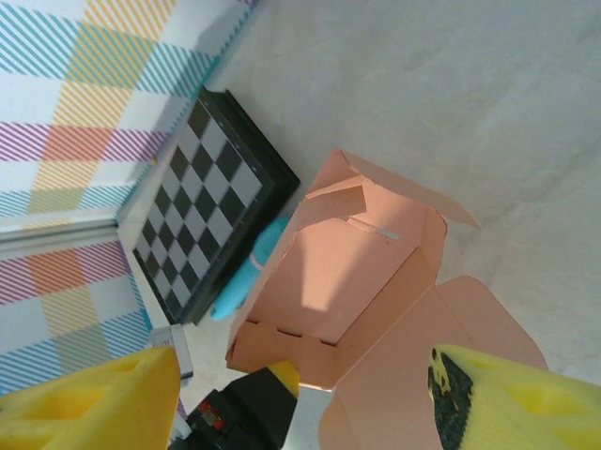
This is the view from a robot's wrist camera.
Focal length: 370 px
Of pixel <140, 321> and pixel <84, 142>, which one is farther from the camera?
=> pixel <140, 321>
Tell me how far into the scene the box located at <347, 272> sits, measured from the camera. Answer in centimeters. Digits only.
=> 29.9
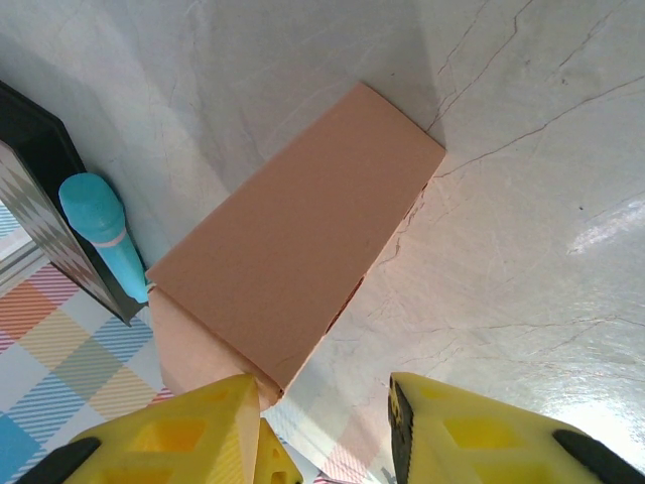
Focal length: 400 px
Of pixel <431, 108> and the box located at <292, 252>, which one is farther from the camera?
=> pixel <431, 108>
Tell me how far into the scene the board located at <40, 201> sits, measured from the camera. Answer in centimeters. Digits only.
=> 37.5
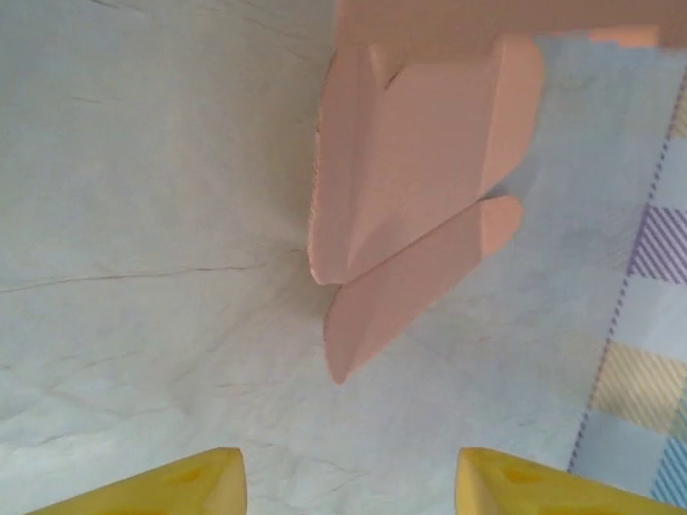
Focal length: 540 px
Of pixel <353, 371> and pixel <107, 385>, which one is farther from the camera?
=> pixel <353, 371>
Tell me how far into the scene pixel <372, 468> sits, measured from the camera. Answer in centimeters. Digits only.
=> 30.3
